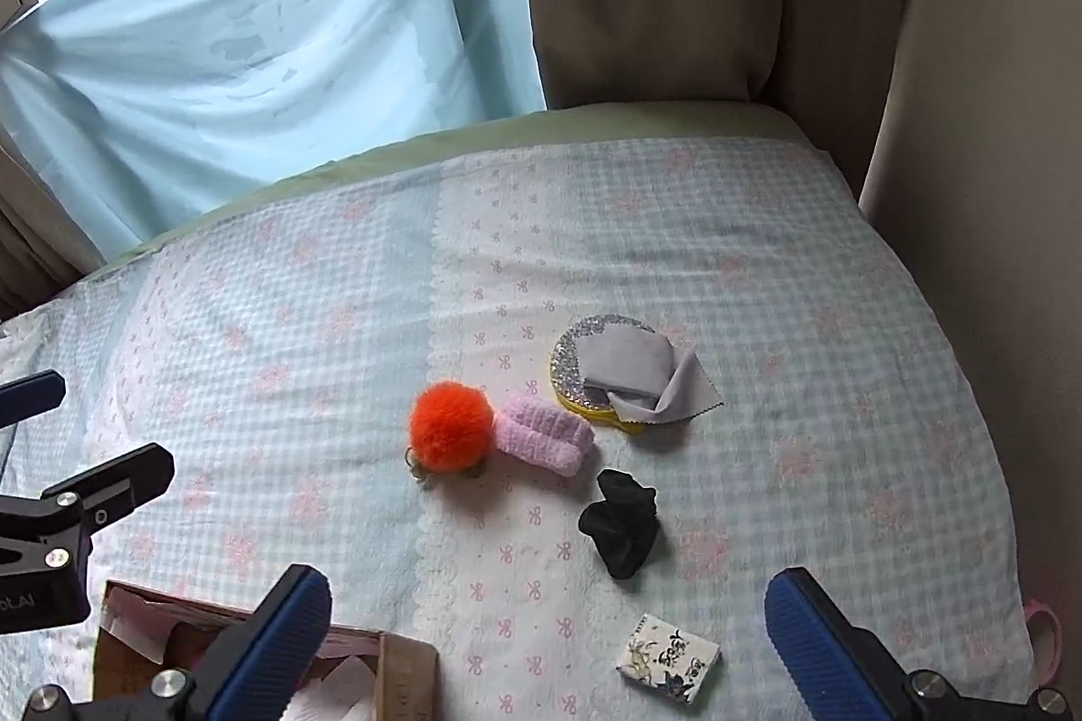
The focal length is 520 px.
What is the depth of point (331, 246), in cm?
63.0
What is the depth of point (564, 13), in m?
0.594
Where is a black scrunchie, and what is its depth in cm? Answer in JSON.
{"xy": [621, 522], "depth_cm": 37.7}
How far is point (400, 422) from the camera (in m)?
0.488
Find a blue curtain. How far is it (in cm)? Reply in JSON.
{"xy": [248, 43], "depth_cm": 68.3}
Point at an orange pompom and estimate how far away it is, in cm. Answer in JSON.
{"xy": [452, 429], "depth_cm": 40.8}
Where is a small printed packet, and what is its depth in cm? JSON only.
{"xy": [668, 661], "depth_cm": 33.4}
